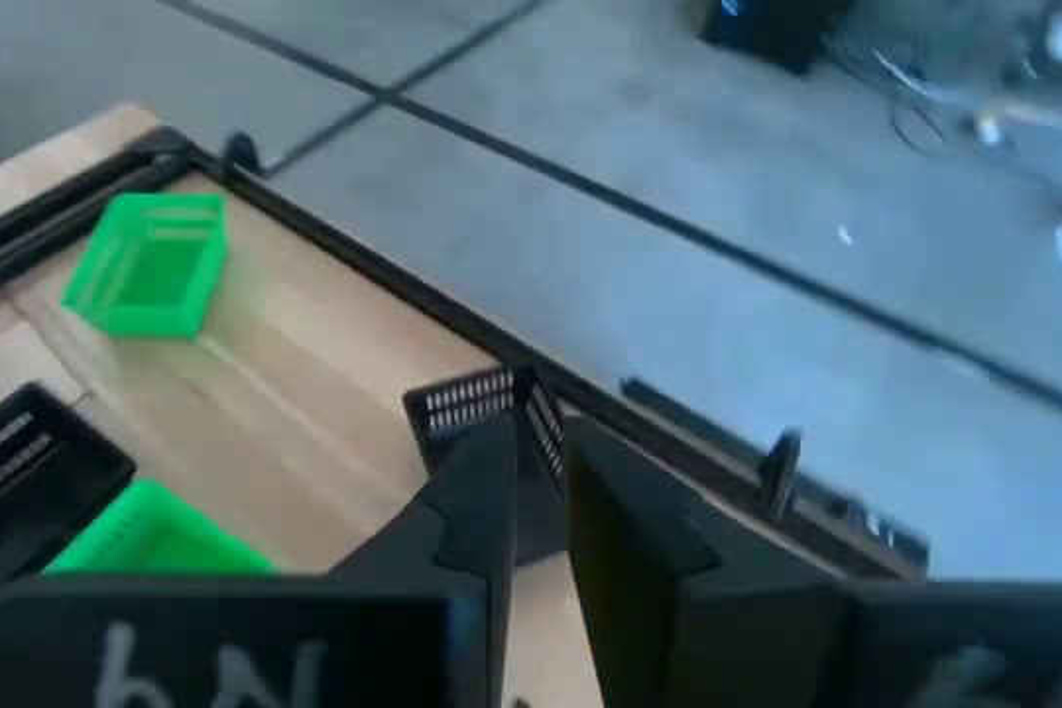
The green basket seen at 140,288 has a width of 13 cm.
